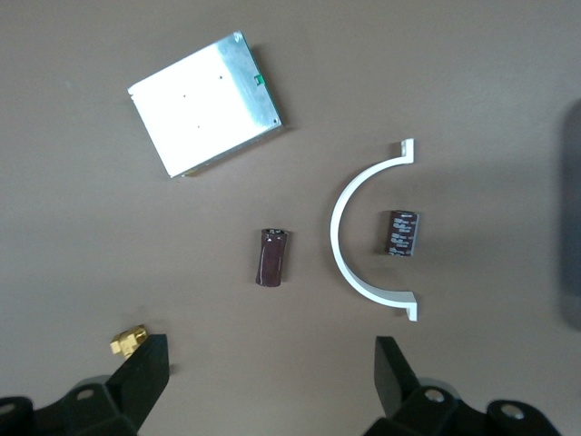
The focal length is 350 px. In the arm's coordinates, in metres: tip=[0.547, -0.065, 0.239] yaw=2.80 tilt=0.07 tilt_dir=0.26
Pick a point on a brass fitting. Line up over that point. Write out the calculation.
Brass fitting: at (126, 341)
Spot straight below the gripper: (297, 247)
Gap right in the image ≈ -0.209 m
Gap up in the image ≈ -0.111 m
Image right, in the arm's axes = (cos(yaw), sin(yaw)) = (cos(2.80), sin(2.80)) = (-0.942, 0.335)
Image up, in the arm's axes = (-sin(yaw), cos(yaw)) = (-0.335, -0.942)
Move = gap right × image right + gap up × image up = -0.209 × (-0.942, 0.335) + (-0.111) × (-0.335, -0.942) = (0.234, 0.035) m
New position = tip + move = (0.547, -0.065) + (0.234, 0.035) = (0.781, -0.030) m
Length of the move = √(0.234² + 0.035²) = 0.237 m
Already lined up (within 0.02 m)? 0.237 ≥ 0.02, so no
